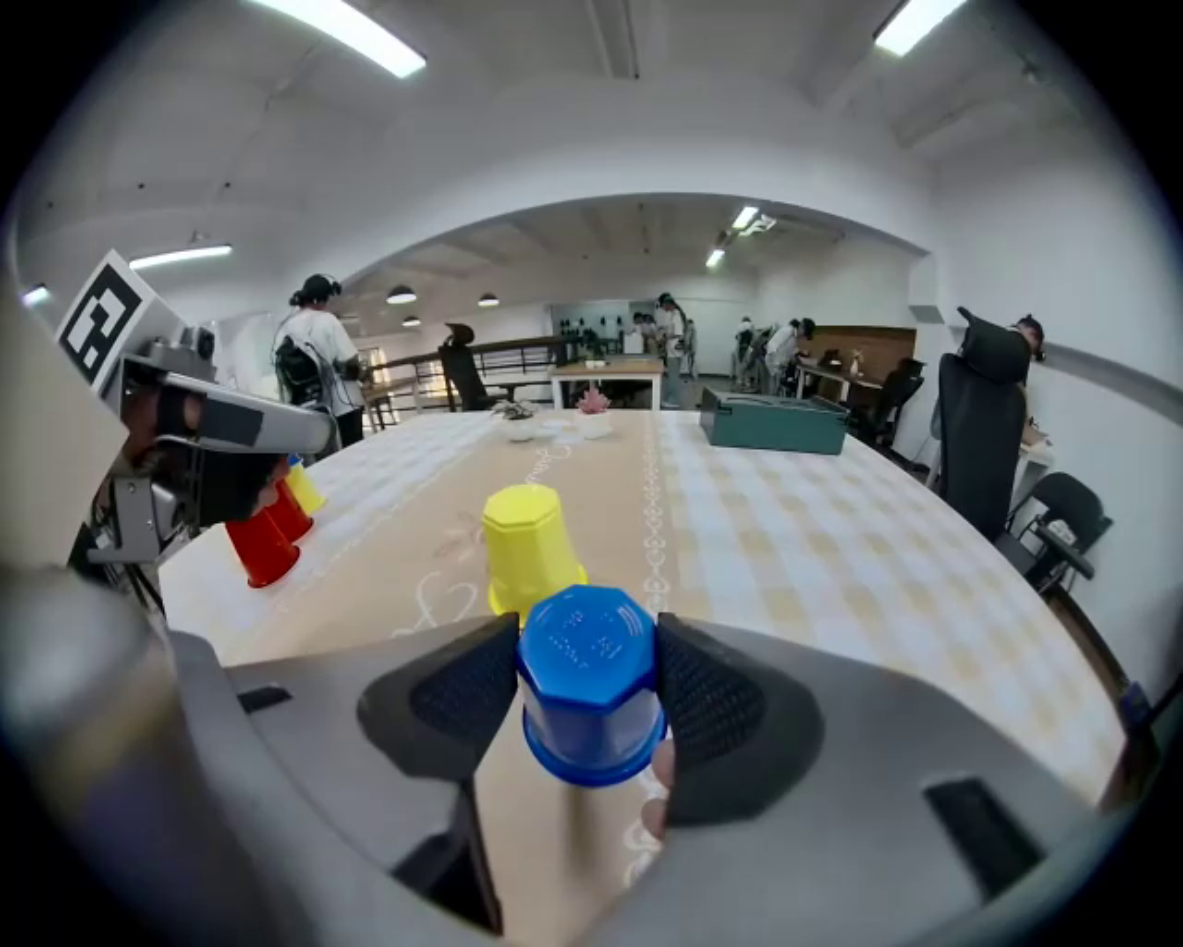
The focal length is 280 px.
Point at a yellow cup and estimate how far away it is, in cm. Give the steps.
Location: (531, 557)
Edges: (491, 565), (567, 538)
Apparent span = sqrt((567 - 491)^2 + (565 - 538)^2) = 81 px
Actual span: about 4.9 cm
Depth = focal length * actual span / apparent span = 280 * 4.9 / 81 = 16.9 cm
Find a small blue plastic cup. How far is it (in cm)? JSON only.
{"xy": [594, 722], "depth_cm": 6.9}
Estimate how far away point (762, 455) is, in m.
0.403
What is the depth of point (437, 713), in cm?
5.6
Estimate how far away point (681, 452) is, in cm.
42.9
